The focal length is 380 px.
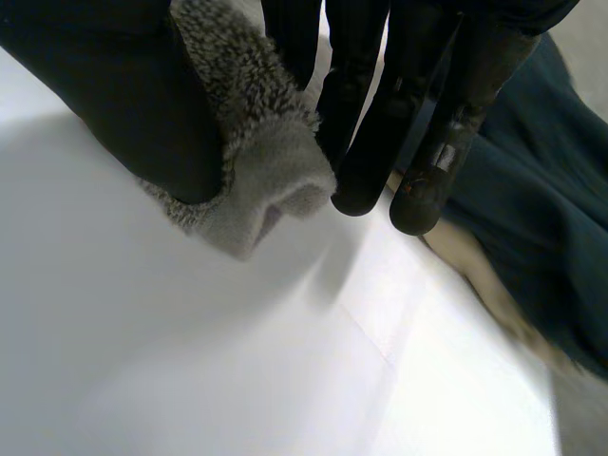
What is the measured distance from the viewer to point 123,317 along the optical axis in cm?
9.7

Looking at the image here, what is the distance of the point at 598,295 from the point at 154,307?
19.6 cm

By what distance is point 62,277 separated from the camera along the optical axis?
3.65 inches

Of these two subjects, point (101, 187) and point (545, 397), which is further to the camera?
point (545, 397)

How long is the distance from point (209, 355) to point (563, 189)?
0.181 metres

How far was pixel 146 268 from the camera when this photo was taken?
10.6 centimetres

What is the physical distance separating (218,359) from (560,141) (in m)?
0.193

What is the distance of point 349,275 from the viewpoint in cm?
16.3

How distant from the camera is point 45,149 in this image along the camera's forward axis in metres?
0.102

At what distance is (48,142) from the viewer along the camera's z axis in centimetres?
10.3

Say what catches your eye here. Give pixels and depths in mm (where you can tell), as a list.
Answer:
- dark blue clothes [512, 189]: 174 mm
- grey towel [256, 181]

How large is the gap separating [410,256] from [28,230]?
16.9 centimetres

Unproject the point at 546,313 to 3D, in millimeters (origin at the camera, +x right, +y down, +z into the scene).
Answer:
(136, 49, 204)

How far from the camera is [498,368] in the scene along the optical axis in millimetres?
210

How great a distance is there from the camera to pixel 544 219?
17.0cm

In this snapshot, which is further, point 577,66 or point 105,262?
point 577,66

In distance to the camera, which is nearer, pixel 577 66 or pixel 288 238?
pixel 288 238

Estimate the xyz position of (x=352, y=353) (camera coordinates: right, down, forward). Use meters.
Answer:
(0.020, 0.050, 0.144)
